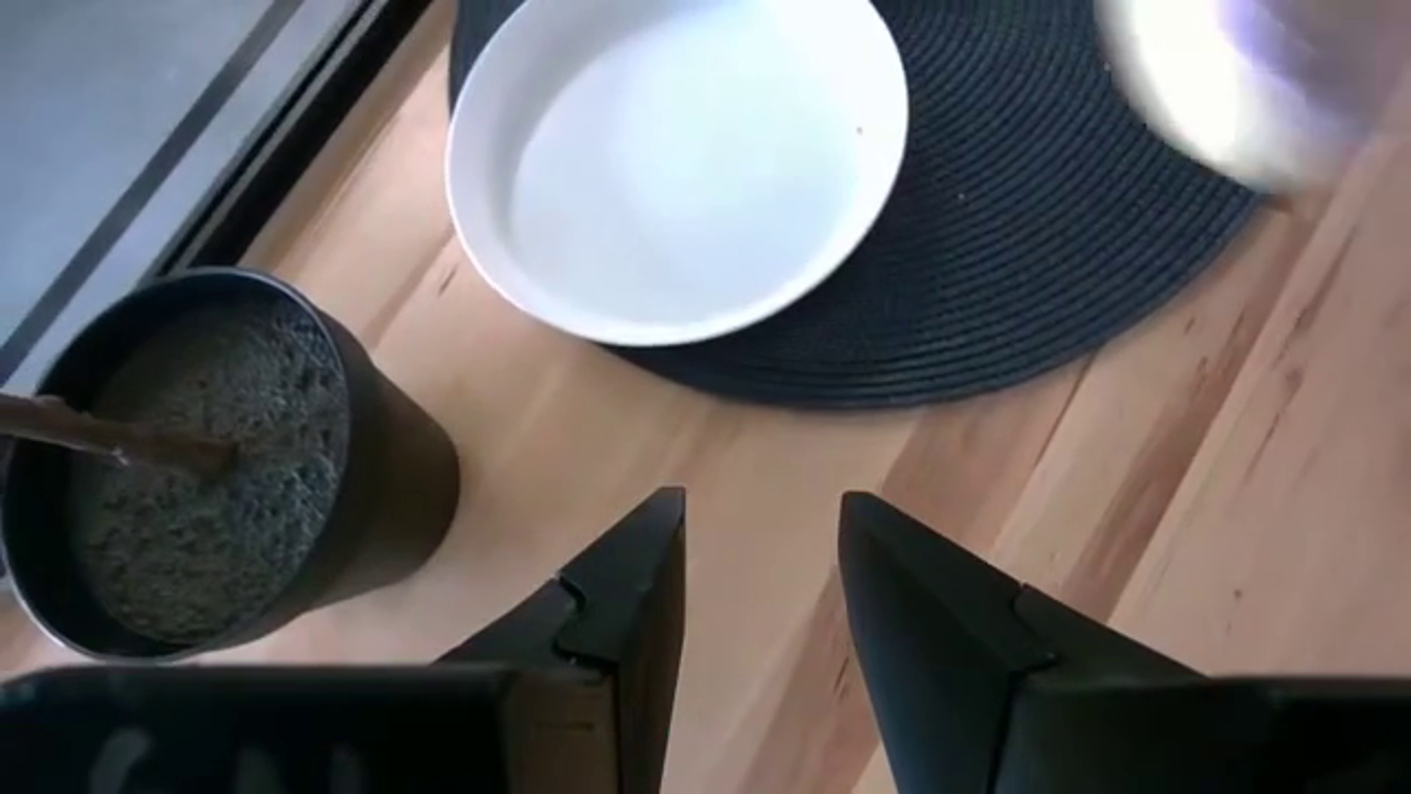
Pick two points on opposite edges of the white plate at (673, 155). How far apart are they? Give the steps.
Physical size ≈ 19.0 cm
Edges: (448, 173), (896, 173)
Size in the image = 896 − 448 = 448 px
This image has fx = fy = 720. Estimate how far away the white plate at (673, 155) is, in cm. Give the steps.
Distance from the camera = focal length × physical size ÷ size in the image = 720 × 19.0 ÷ 448 = 30.5 cm
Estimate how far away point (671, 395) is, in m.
0.291
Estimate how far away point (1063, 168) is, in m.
0.283
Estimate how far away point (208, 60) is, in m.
1.551
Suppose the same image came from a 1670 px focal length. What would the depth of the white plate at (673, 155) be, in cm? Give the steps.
Distance from the camera = focal length × physical size ÷ size in the image = 1670 × 19.0 ÷ 448 = 70.8 cm
